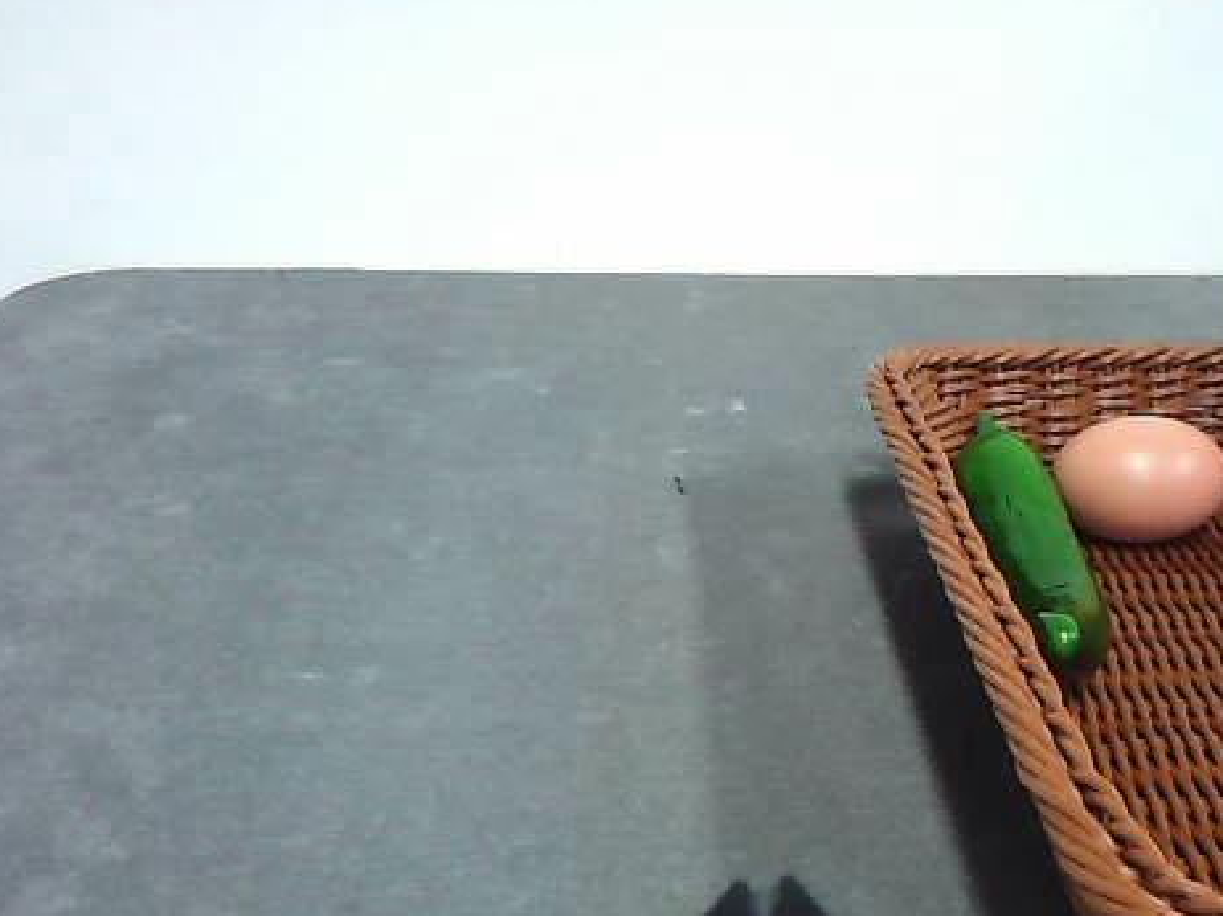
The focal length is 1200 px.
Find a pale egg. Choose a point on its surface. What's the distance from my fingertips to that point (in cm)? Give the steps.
Where the fingertips would meet: pixel (775, 912), depth ≈ 12.3 cm
Pale egg: pixel (1144, 477), depth ≈ 42.9 cm
Ahead = object depth - fingertip depth = 42.9 - 12.3 = 30.6 cm
Right of the fingertips ≈ 13.4 cm
Down from the fingertips ≈ -8.2 cm
Distance = sqrt(ahead^2 + right^2 + down^2) = sqrt(30.6^2 + 13.4^2 + (-8.2)^2) = 34.4 cm
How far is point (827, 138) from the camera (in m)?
0.71
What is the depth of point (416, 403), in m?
0.57
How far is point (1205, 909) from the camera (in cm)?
21.7
